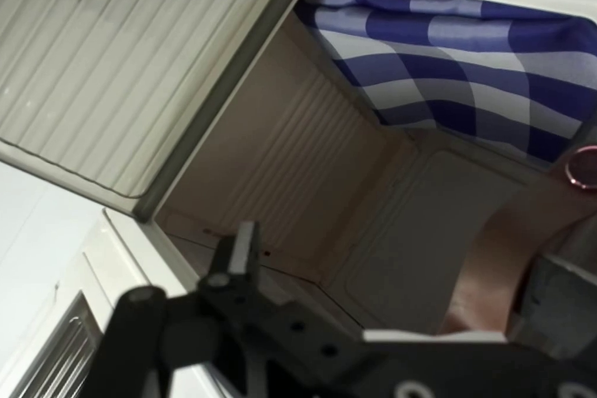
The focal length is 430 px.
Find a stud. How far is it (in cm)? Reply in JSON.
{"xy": [594, 168], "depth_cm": 13.9}
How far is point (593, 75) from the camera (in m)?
0.21
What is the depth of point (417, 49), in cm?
26.9
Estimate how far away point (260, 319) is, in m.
0.09
